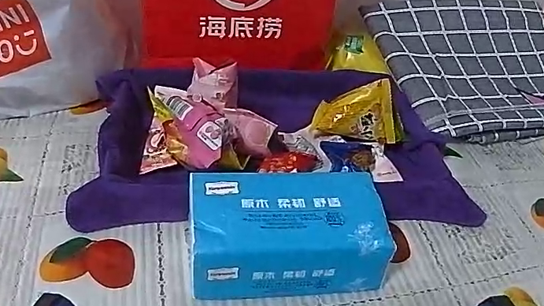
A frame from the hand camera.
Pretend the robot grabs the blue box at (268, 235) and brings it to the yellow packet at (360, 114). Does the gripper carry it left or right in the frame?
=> Right
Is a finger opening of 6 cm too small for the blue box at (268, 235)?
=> Yes
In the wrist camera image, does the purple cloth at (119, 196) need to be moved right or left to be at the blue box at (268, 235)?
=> Right
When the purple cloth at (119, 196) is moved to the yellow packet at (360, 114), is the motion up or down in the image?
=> Up
